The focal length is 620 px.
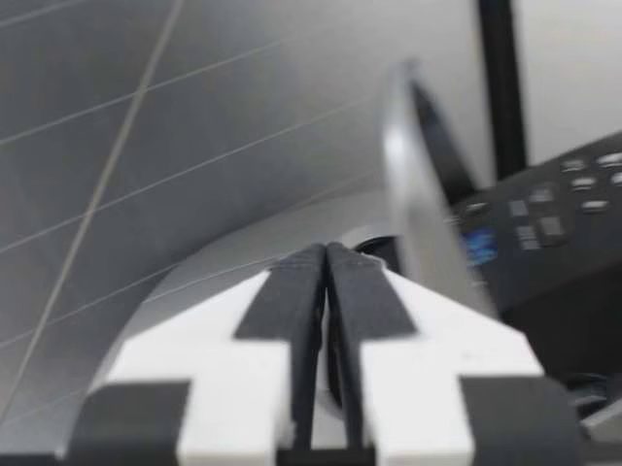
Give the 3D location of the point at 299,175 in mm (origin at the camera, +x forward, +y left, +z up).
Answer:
(368, 18, 32)

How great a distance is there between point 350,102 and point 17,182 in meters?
0.18

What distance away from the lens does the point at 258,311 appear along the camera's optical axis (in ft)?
0.26

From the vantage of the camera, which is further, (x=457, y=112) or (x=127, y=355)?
(x=457, y=112)

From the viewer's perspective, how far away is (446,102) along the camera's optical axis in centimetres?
40.2

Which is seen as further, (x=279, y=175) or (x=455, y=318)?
(x=279, y=175)

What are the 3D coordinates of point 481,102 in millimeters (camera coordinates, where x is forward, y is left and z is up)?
(414, -101, 85)

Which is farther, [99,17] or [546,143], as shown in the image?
[546,143]

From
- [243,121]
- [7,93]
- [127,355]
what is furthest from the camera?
[243,121]

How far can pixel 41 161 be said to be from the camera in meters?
0.30

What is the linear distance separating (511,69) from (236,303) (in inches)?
14.54

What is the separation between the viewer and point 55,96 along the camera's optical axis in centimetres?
28.9

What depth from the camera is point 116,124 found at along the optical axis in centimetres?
30.7

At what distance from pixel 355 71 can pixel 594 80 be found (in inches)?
7.70

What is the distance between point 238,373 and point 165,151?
0.918 ft

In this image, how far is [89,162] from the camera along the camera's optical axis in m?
0.31

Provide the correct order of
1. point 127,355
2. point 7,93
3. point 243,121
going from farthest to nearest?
1. point 243,121
2. point 7,93
3. point 127,355

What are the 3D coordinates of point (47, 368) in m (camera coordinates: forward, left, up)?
(0.337, 0.154, -0.076)

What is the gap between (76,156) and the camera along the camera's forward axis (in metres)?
0.30

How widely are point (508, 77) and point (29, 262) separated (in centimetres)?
30.8

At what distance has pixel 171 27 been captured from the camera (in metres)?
0.30

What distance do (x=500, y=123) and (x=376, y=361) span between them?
383 mm

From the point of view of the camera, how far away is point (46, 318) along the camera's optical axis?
32.7cm
